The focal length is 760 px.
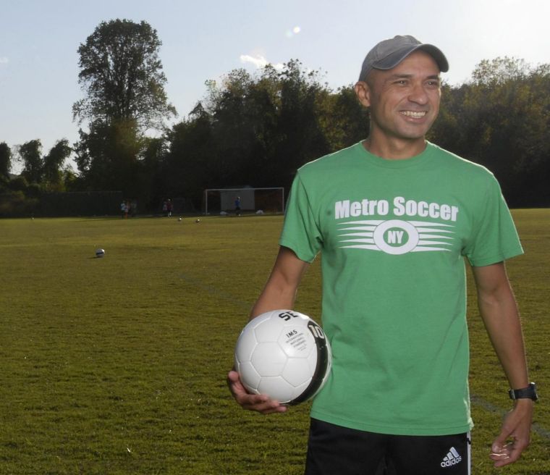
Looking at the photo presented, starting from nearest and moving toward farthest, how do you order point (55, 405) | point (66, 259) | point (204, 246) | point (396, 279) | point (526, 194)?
point (396, 279)
point (55, 405)
point (66, 259)
point (204, 246)
point (526, 194)

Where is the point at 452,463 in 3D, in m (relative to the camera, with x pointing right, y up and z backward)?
(0.59, -0.75, -2.51)

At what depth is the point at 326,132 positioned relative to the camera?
217 feet

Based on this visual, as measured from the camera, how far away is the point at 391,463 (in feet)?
8.39

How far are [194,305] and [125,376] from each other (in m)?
4.40

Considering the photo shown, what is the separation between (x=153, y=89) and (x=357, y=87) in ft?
241

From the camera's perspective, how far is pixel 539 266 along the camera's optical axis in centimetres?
1536

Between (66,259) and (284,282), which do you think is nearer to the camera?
(284,282)

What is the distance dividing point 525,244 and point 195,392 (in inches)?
663

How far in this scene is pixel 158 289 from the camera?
42.7 feet

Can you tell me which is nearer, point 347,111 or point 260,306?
point 260,306

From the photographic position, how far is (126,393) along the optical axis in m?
6.22

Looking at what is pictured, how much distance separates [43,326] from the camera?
959 centimetres

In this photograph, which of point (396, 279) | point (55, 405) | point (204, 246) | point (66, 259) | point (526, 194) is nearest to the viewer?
point (396, 279)

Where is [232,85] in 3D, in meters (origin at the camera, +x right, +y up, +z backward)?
(-3.84, 13.80, -68.69)

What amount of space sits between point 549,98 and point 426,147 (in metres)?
75.2

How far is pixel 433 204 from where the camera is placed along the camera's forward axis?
8.42 feet

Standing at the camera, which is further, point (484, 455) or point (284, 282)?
point (484, 455)

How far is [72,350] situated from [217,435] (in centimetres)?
332

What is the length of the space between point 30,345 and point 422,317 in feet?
21.8

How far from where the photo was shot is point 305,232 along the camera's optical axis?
2.77m

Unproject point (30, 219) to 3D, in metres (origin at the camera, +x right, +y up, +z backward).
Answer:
(-19.30, 1.46, -59.91)

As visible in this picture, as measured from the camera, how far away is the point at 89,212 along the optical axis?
214 feet
